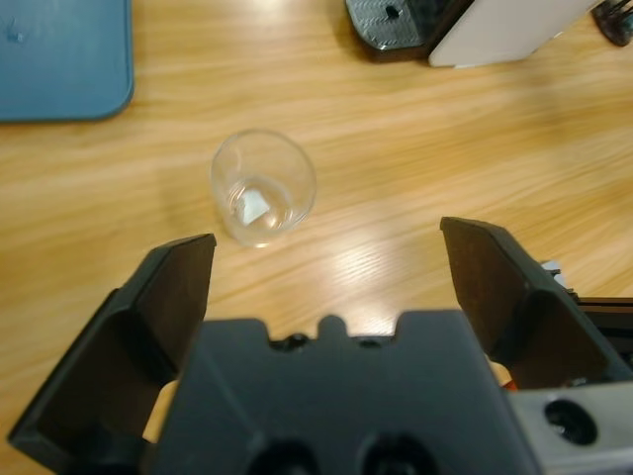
the surface at x=406, y=290 z-depth (cm)	31.6
tumbler visible	YES.
